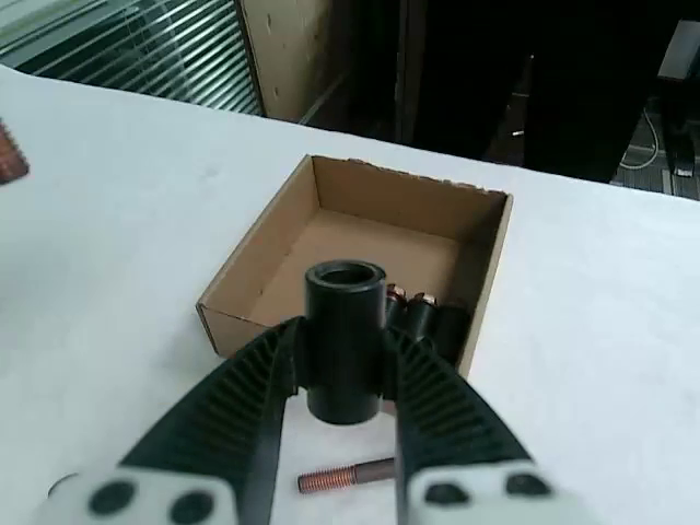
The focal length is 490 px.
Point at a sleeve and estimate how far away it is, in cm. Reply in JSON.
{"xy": [345, 317], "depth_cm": 12.3}
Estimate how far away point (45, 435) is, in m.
0.280
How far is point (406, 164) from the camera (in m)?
0.439
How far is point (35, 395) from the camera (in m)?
0.298
